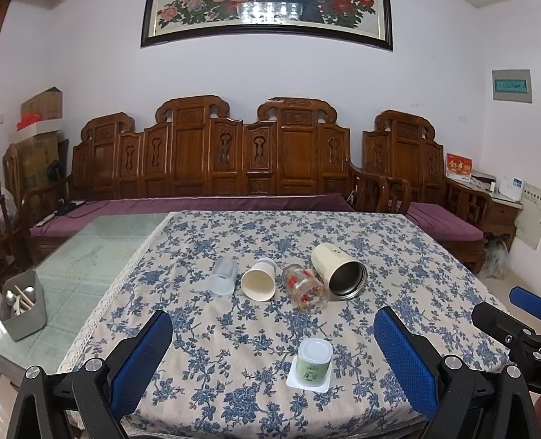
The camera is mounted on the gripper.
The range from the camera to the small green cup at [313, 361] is 0.29m.
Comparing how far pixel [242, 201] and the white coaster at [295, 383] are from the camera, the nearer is the white coaster at [295, 383].
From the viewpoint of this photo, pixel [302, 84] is 1.54m away.
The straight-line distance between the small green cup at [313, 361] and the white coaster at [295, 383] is 0.06m.
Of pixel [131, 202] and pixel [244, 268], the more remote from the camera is pixel [131, 202].
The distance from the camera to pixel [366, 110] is 1.58m.
